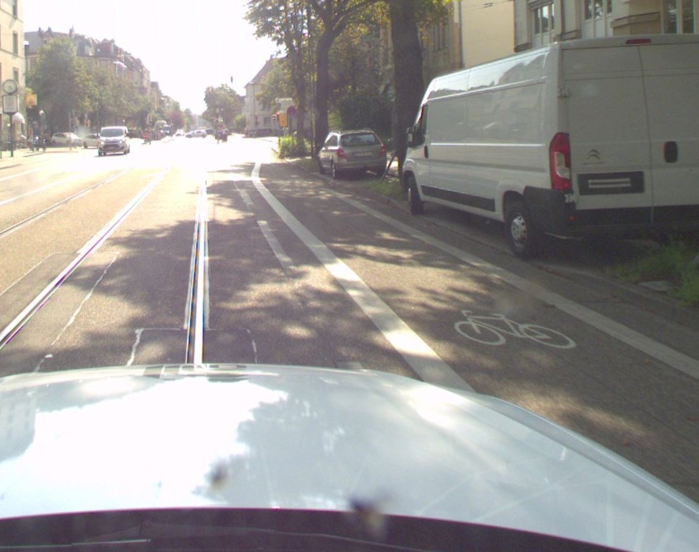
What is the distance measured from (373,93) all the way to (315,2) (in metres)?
12.7

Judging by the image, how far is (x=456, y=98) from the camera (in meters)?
9.76

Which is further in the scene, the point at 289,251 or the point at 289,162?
the point at 289,162

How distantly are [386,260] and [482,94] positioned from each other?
2818 millimetres

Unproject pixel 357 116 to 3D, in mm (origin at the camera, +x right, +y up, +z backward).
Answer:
(470, 8921, -36856)

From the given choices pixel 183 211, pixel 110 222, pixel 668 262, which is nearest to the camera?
pixel 668 262

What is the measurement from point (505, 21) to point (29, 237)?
35.7 meters

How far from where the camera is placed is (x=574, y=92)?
7390 mm

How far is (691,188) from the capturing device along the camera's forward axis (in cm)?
783

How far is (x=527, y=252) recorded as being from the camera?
8329 millimetres

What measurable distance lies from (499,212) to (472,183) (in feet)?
2.62

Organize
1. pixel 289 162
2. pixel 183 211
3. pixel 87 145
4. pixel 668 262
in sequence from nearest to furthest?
pixel 668 262
pixel 183 211
pixel 289 162
pixel 87 145

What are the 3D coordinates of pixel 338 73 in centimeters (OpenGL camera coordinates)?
(-56, 1199, -3833)

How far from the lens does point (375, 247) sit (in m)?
8.67

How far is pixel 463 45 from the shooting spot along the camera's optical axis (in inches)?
1492

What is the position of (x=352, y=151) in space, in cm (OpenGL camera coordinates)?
(6, 368, -1972)

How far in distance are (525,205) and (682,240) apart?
5.04 ft

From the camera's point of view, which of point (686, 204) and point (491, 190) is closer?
point (686, 204)

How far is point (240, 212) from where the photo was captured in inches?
456

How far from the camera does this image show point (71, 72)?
224 ft

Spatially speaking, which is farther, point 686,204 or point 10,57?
point 10,57

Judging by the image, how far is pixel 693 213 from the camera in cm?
784

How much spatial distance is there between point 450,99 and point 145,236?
504cm
